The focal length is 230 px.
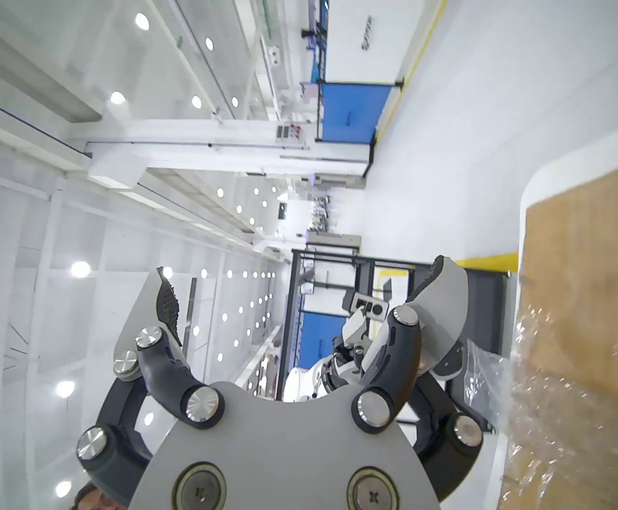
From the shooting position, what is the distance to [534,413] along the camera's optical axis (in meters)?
0.107

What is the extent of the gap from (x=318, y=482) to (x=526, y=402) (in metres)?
0.142

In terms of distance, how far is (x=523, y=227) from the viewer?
0.417ft

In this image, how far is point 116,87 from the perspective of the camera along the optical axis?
9.081 feet

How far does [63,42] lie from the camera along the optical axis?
2.127m

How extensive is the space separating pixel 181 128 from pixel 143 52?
4.116 feet

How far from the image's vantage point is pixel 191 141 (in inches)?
120.32

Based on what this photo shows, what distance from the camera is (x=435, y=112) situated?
1.876m

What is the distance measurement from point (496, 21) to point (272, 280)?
5824 mm

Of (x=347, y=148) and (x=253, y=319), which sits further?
(x=253, y=319)

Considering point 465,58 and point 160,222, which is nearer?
point 465,58

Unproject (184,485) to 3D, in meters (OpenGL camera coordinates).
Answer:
(-0.024, -0.050, -0.046)

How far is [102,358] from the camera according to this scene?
2.789m

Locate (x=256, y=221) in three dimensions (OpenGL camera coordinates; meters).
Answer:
(-1.053, 0.663, -5.628)

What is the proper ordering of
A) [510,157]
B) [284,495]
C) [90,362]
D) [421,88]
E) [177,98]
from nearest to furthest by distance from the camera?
[284,495] < [510,157] < [421,88] < [90,362] < [177,98]

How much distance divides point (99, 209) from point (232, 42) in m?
3.468

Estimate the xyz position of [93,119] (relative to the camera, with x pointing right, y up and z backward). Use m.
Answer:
(-2.514, 1.599, -2.668)

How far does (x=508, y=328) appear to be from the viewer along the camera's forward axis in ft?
3.379

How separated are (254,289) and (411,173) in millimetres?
4592

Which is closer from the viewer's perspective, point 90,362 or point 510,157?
point 510,157

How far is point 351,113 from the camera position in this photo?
2893 mm

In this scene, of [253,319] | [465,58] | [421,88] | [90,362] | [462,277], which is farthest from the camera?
[253,319]

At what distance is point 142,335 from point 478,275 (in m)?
1.439
